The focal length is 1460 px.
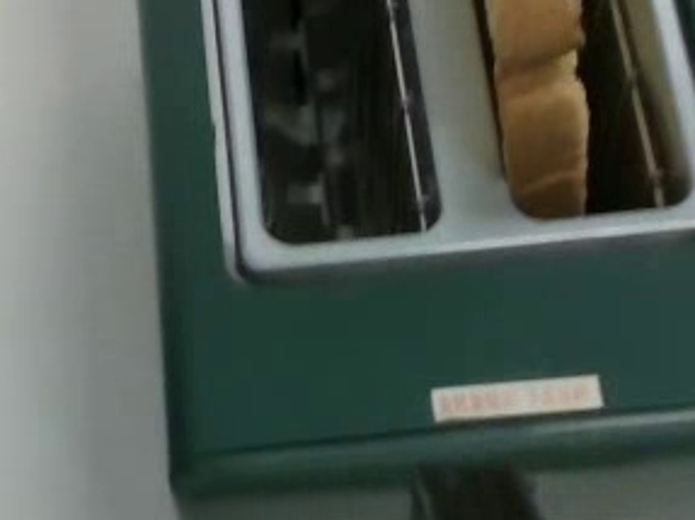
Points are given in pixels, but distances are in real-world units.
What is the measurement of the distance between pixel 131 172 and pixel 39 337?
2.54 inches

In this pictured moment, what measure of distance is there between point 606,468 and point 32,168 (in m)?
0.26

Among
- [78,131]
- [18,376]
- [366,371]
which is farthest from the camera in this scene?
[78,131]

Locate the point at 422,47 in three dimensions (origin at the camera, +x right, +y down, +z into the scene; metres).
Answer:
(0.015, -0.043, 0.303)

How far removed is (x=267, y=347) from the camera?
10.58 inches

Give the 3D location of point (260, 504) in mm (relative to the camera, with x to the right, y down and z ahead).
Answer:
(-16, 45, 266)

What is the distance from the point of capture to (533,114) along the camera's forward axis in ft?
0.90

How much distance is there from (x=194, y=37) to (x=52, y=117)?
189 millimetres

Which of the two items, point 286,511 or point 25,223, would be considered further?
point 25,223

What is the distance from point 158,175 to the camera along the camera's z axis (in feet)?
0.95

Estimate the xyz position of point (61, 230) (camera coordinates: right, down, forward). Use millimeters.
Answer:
(-90, -9, 461)

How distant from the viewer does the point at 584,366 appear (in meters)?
0.27

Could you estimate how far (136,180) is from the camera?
470 mm

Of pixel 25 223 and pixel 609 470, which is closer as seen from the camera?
pixel 609 470

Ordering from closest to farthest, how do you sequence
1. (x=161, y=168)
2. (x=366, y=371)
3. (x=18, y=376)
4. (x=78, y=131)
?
(x=366, y=371) < (x=161, y=168) < (x=18, y=376) < (x=78, y=131)

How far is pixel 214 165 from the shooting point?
289mm

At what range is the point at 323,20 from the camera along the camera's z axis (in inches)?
16.08

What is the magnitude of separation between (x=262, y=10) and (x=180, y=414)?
17.4cm

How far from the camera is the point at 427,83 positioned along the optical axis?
0.980 ft

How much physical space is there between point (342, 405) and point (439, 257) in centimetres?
3.5

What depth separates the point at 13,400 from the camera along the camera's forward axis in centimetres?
43.2

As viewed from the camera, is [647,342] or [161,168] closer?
[647,342]

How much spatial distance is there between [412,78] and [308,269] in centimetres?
5.3
